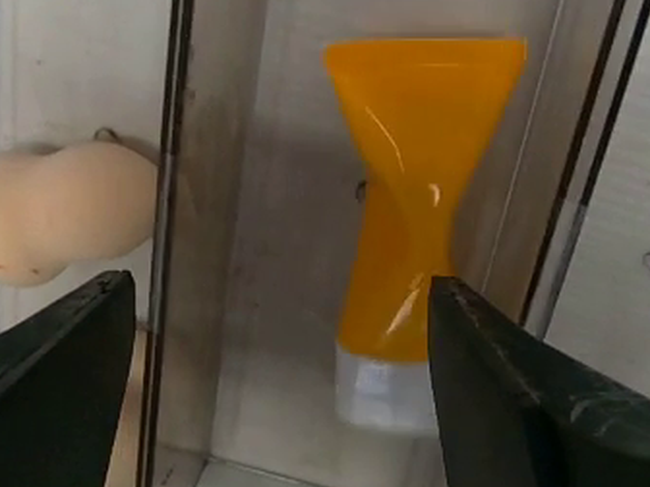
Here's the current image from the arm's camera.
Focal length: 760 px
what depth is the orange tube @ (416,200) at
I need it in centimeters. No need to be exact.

17 centimeters

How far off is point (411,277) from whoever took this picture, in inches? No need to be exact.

7 inches

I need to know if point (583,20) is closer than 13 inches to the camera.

Yes

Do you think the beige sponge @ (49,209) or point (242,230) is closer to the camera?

The beige sponge @ (49,209)

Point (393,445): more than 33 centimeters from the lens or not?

No

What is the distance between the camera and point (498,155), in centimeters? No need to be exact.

20 centimeters

